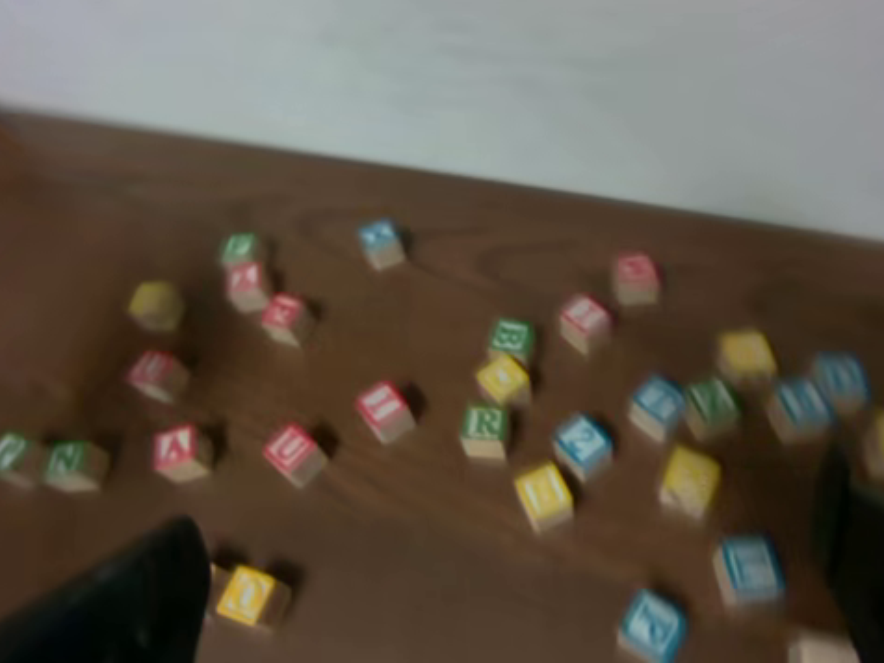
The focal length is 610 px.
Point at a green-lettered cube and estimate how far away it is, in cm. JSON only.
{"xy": [485, 420], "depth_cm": 43.6}
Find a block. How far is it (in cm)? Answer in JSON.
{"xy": [543, 489], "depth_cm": 40.5}
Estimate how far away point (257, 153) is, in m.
0.686
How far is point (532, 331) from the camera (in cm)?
48.8
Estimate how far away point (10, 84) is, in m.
0.796
